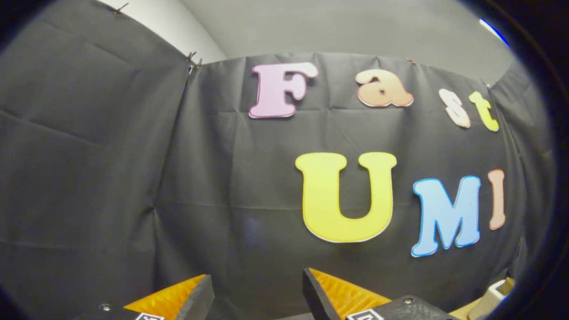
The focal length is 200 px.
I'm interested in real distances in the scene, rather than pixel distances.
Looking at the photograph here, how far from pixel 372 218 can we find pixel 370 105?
48.2 centimetres

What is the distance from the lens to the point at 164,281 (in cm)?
51.5

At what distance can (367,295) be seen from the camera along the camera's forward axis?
3.33 inches

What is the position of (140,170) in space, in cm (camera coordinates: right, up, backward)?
(-51.7, -3.4, -58.2)

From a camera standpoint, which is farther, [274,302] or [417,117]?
[417,117]

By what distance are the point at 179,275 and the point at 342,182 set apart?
2.318ft

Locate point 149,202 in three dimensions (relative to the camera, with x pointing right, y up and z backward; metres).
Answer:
(-0.497, -0.172, -0.600)

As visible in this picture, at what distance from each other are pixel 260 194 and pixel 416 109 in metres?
0.732

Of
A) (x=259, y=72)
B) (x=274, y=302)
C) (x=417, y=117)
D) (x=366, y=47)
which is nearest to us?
(x=274, y=302)

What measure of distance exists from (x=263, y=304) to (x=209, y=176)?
57.3 cm

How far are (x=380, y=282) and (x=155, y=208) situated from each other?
887 millimetres

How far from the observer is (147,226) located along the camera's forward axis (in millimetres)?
556

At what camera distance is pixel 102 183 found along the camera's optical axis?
1.390 ft

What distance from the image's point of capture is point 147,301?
0.064 metres

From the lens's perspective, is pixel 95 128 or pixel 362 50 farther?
pixel 362 50

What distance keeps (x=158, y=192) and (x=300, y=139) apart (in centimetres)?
59.3

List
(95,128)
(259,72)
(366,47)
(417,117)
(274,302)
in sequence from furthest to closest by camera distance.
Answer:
(366,47) > (259,72) > (417,117) > (274,302) > (95,128)

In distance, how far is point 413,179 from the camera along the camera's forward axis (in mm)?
604

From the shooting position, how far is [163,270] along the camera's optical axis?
1.743ft

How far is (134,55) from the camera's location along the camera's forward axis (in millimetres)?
568

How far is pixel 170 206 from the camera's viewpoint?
634mm

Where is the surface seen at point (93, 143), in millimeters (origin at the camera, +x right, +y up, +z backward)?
(-592, 78, -409)
